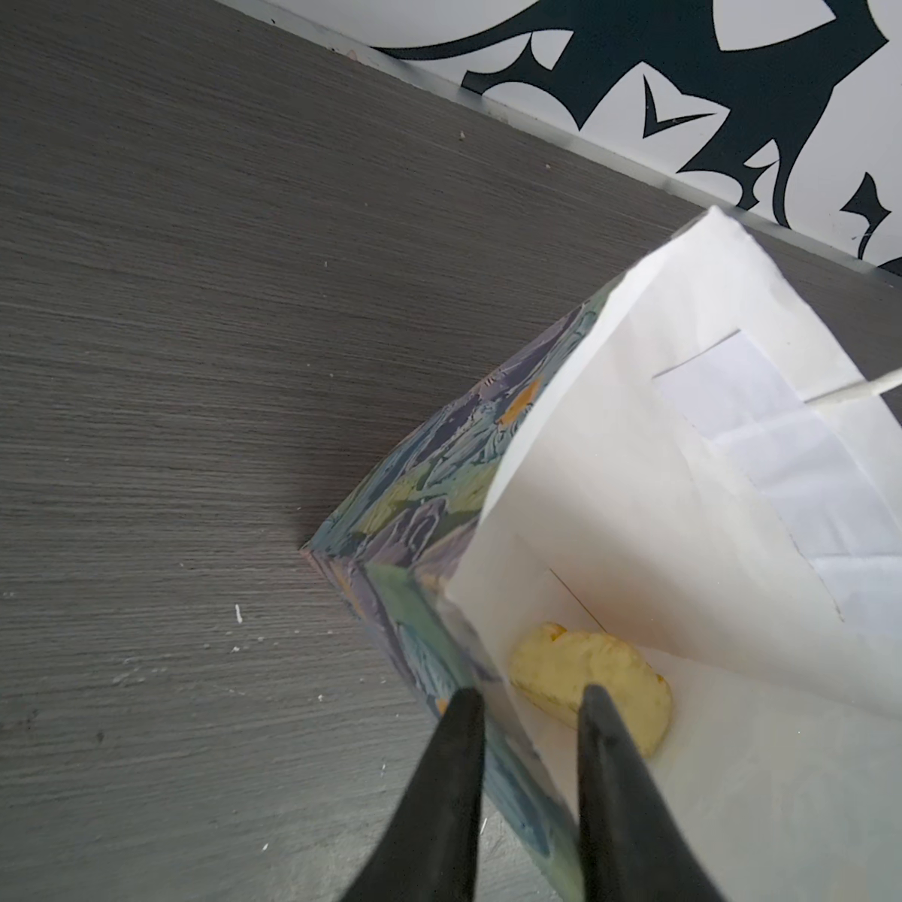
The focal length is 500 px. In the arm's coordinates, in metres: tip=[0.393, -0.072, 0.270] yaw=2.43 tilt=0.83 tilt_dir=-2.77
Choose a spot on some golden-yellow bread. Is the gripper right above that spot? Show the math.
Golden-yellow bread: pixel (543, 665)
Spot straight below the gripper: (514, 723)
Gap right in the picture ≈ 0.094 m
Gap up in the picture ≈ -0.018 m, ignoring height (the point only appears above the landing spot because of the viewpoint)
Picture right, in the arm's axes = (cos(yaw), sin(yaw)) = (cos(2.43), sin(2.43)) = (-0.757, 0.653)
Picture up, in the arm's axes = (-sin(yaw), cos(yaw)) = (-0.653, -0.757)
Move = gap right × picture right + gap up × picture up = 0.094 × (-0.757, 0.653) + (-0.018) × (-0.653, -0.757) = (-0.059, 0.075) m
Target = tip + move = (0.393, -0.072) + (-0.059, 0.075) = (0.334, 0.003) m
Distance to move = √((-0.059)² + 0.075²) = 0.095 m
Lined up (within 0.02 m)? 0.095 ≥ 0.02, so no
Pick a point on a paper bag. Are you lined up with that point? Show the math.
Paper bag: pixel (900, 737)
Spot straight below the gripper: (514, 723)
Gap right in the picture ≈ 0.178 m
Gap up in the picture ≈ -0.032 m
Picture right, in the arm's axes = (cos(yaw), sin(yaw)) = (cos(2.43), sin(2.43)) = (-0.757, 0.653)
Picture up, in the arm's axes = (-sin(yaw), cos(yaw)) = (-0.653, -0.757)
Move = gap right × picture right + gap up × picture up = 0.178 × (-0.757, 0.653) + (-0.032) × (-0.653, -0.757) = (-0.114, 0.140) m
Target = tip + move = (0.393, -0.072) + (-0.114, 0.140) = (0.279, 0.068) m
Distance to move = √((-0.114)² + 0.140²) = 0.181 m
Lined up (within 0.02 m)? 0.181 ≥ 0.02, so no
